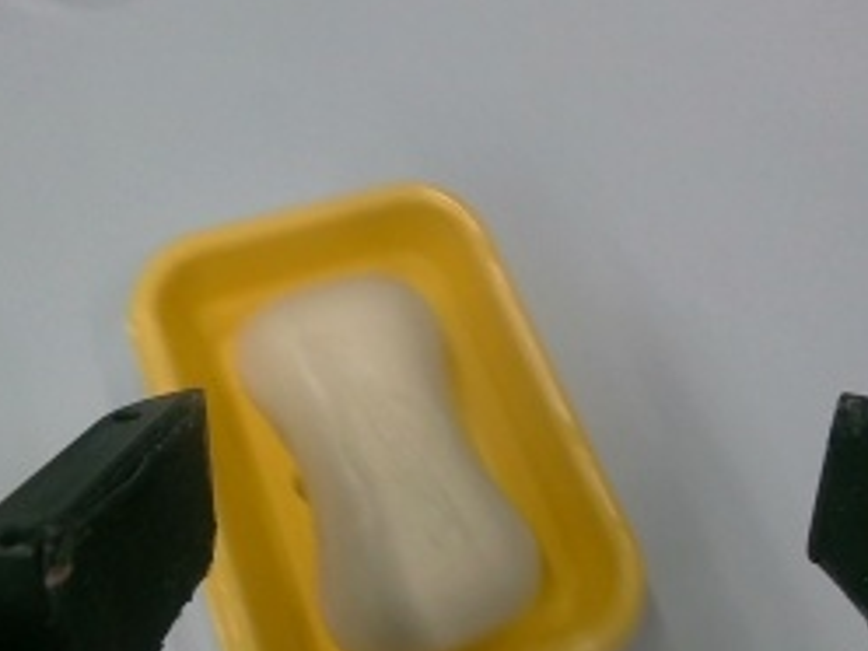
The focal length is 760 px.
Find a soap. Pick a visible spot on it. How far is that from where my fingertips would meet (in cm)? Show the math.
Where the fingertips would meet: at (496, 442), depth: about 11.2 cm
Soap: at (428, 554), depth: about 16.3 cm
Ahead = object depth - fingertip depth = 16.3 - 11.2 = 5.1 cm
Right of the fingertips: about -1.0 cm
Down from the fingertips: about 2.7 cm
Straight-line distance = sqrt(ahead^2 + right^2 + down^2) = sqrt(5.1^2 + (-1.0)^2 + 2.7^2) = 5.9 cm
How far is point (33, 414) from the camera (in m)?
0.204
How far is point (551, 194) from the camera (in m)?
0.256
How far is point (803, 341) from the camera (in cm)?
24.8
